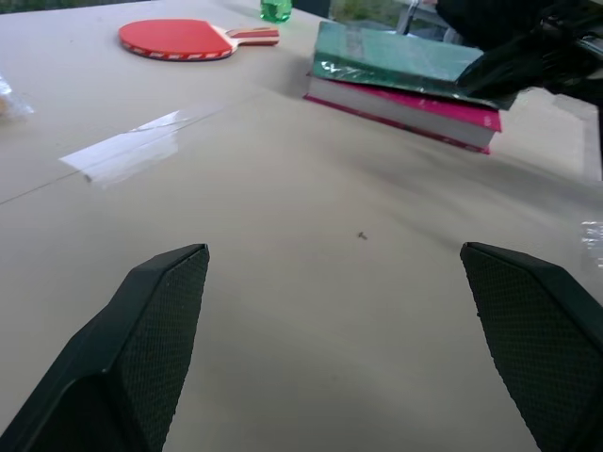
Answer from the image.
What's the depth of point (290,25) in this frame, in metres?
Its depth is about 0.694 metres.
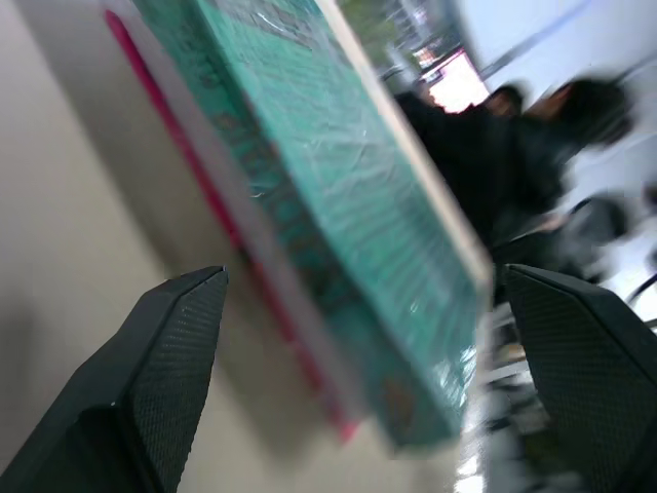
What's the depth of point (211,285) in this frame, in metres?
Its depth is about 0.089 metres.
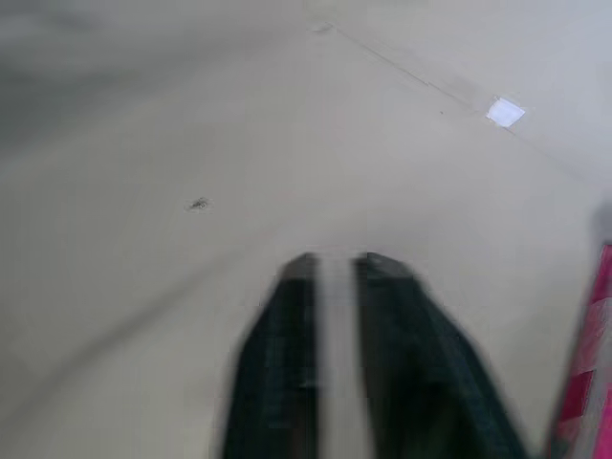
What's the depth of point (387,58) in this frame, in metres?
Its depth is about 0.311 metres.
